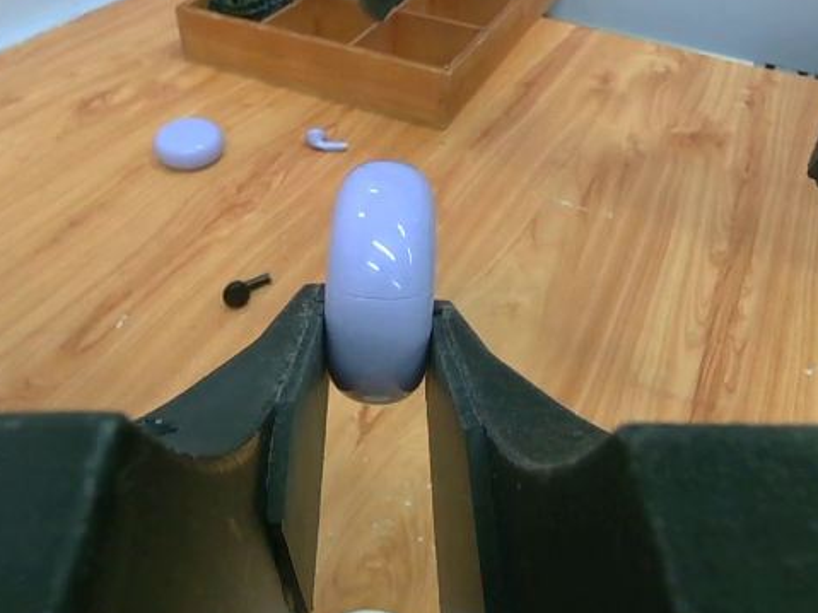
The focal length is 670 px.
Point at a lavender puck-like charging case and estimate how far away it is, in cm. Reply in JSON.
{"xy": [379, 275], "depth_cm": 11.6}
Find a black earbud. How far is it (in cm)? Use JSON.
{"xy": [246, 292], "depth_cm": 37.6}
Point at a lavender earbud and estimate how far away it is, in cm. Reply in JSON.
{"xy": [323, 142], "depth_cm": 49.6}
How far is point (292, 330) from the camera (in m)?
0.116
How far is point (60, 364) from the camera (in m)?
0.344
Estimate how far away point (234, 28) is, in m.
0.563
